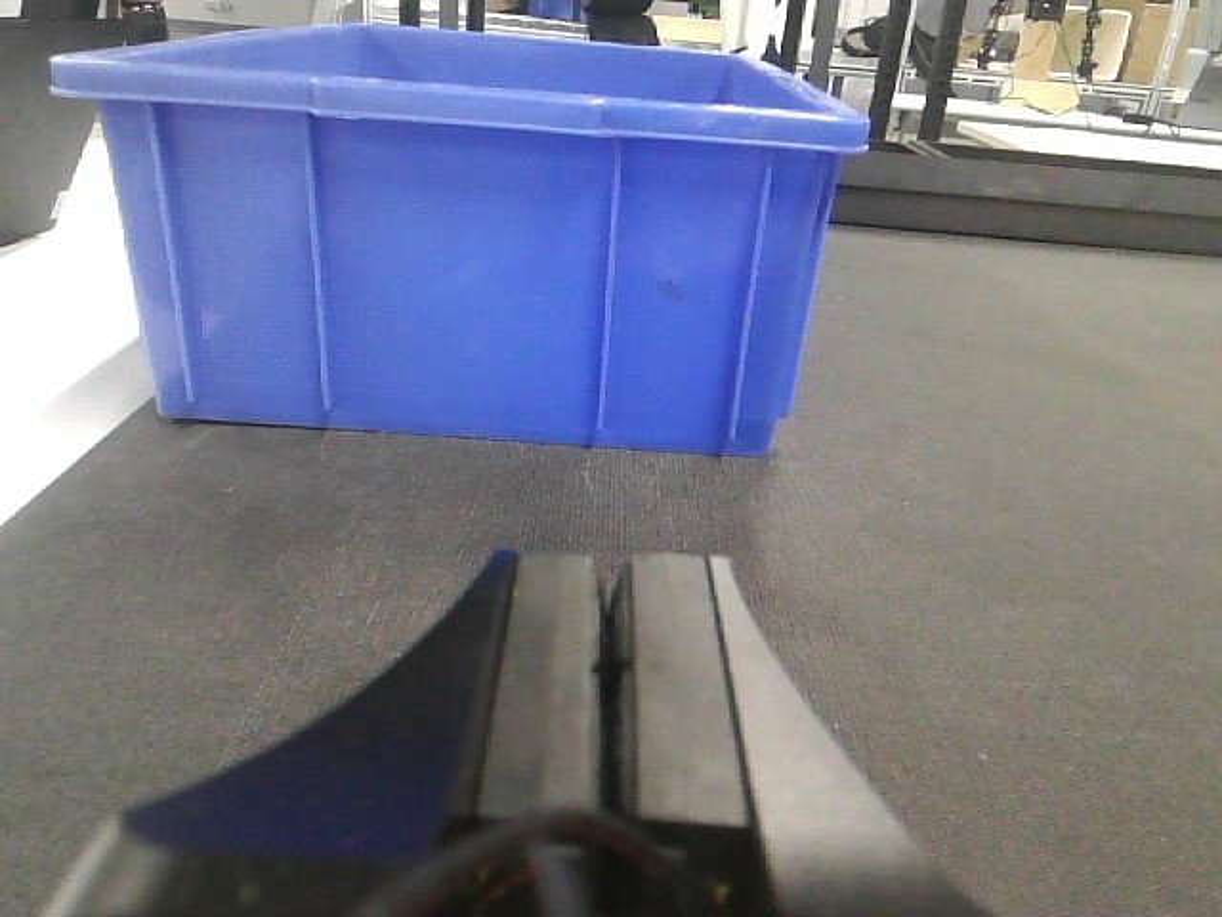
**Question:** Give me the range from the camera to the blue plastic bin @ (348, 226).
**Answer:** Around 433 millimeters

